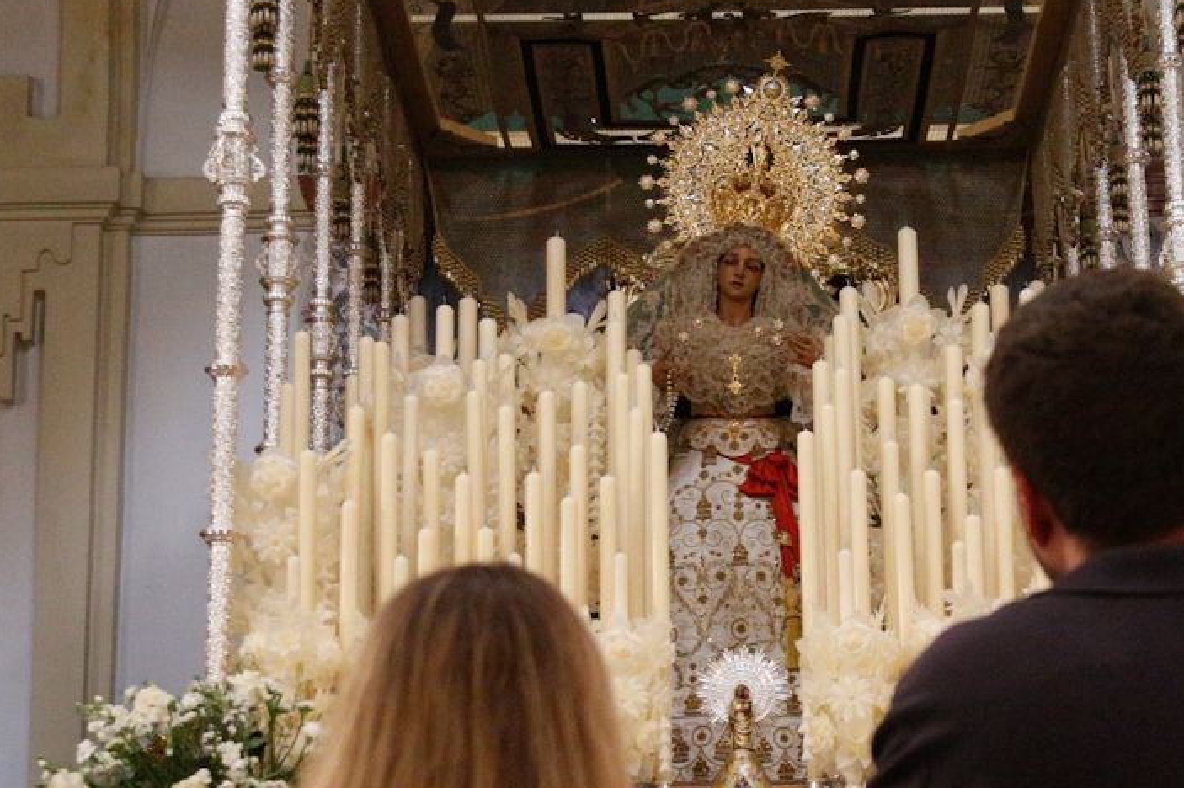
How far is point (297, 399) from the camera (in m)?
6.164
